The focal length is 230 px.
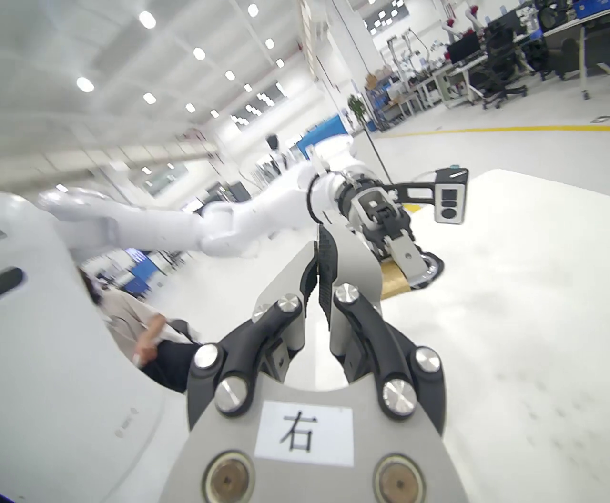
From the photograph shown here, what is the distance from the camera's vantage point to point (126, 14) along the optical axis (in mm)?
2597

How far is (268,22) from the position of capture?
4.521 meters

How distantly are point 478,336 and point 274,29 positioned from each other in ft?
21.991

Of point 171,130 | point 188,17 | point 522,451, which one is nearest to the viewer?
point 522,451

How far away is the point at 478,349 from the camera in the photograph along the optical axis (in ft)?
0.955

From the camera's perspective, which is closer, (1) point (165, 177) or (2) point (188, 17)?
(2) point (188, 17)

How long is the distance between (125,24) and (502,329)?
15.712ft

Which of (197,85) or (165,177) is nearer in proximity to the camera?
(197,85)

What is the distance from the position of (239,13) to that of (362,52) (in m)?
2.785

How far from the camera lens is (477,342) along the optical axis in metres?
0.299

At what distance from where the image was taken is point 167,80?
4.235 metres

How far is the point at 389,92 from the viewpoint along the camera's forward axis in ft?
17.952

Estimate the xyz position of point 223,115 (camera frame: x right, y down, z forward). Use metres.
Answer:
(-2.373, -3.389, 6.102)

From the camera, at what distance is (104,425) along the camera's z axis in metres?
0.253

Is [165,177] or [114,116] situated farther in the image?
[165,177]

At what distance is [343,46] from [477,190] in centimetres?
616.3

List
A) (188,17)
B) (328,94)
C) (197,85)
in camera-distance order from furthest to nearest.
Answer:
1. (328,94)
2. (197,85)
3. (188,17)

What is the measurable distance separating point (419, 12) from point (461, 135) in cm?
467.5

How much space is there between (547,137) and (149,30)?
516.7 centimetres

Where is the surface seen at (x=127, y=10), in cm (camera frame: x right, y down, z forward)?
(-239.9, -297.7, 256.7)

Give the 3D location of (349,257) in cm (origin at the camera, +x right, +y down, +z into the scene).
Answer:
(1.7, 0.8, 9.5)

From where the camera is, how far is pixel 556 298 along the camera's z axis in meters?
0.275

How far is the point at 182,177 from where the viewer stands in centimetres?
600.4
